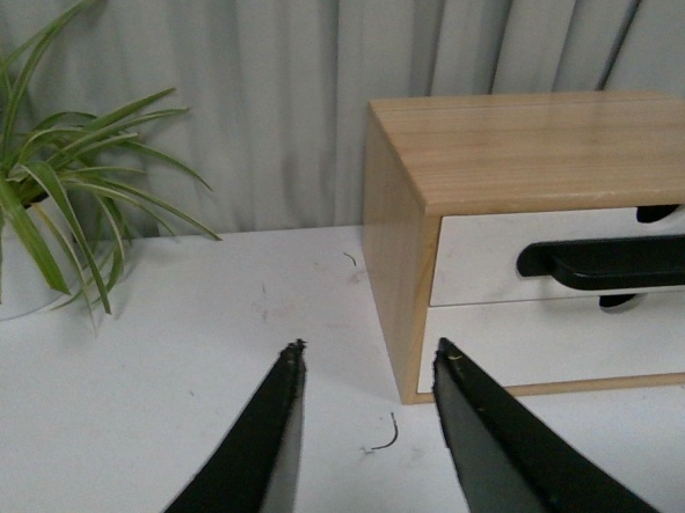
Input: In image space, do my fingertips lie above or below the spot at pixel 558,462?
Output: In the image, the fingertips are above the spot at pixel 558,462.
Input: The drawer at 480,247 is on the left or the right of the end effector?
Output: Right, that's it.
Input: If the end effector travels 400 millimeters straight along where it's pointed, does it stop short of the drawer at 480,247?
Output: No.
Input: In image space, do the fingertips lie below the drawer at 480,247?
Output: Yes.
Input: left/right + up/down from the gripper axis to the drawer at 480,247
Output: Move 108 millimeters to the right and 97 millimeters down.
